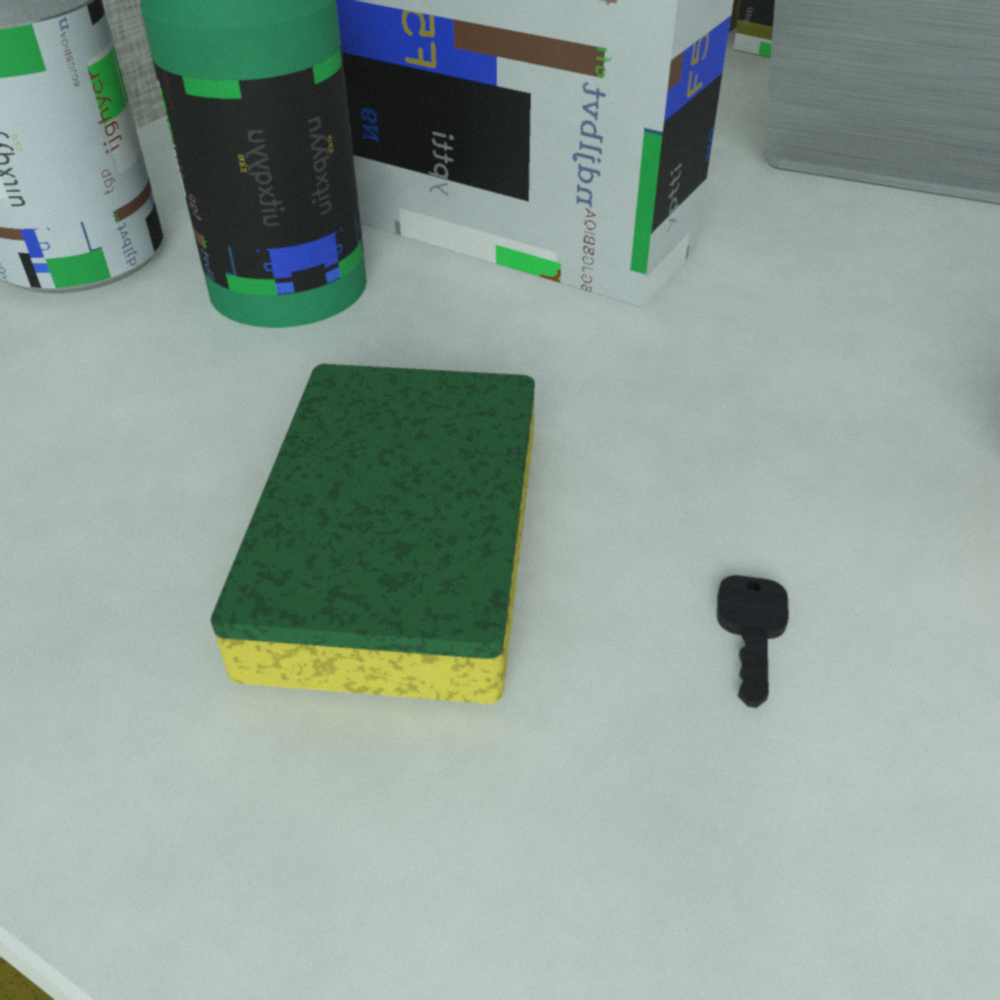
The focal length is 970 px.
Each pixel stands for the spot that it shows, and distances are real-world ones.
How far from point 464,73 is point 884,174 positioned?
224 millimetres

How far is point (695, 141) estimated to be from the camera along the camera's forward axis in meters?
0.381

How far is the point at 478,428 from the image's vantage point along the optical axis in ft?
0.980

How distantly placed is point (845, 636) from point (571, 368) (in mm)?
147

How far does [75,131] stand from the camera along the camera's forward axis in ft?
1.203

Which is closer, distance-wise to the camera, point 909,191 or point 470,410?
point 470,410

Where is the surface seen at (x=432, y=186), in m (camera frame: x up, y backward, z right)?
(0.135, -0.415, -0.029)

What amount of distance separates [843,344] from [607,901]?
0.246 metres

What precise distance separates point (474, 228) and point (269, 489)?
18.8cm

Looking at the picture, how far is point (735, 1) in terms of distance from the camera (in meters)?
0.636

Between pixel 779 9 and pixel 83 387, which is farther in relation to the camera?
pixel 779 9

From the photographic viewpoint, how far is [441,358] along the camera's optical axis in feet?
1.218

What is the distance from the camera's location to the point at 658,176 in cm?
35.9

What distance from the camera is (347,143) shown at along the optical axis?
14.33 inches

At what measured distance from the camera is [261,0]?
0.311m

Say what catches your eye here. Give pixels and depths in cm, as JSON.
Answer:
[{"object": "key", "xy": [754, 628], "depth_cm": 26.9}]

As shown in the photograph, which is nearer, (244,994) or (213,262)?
(244,994)

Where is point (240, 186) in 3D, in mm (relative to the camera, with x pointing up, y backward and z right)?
(112, -347, -93)
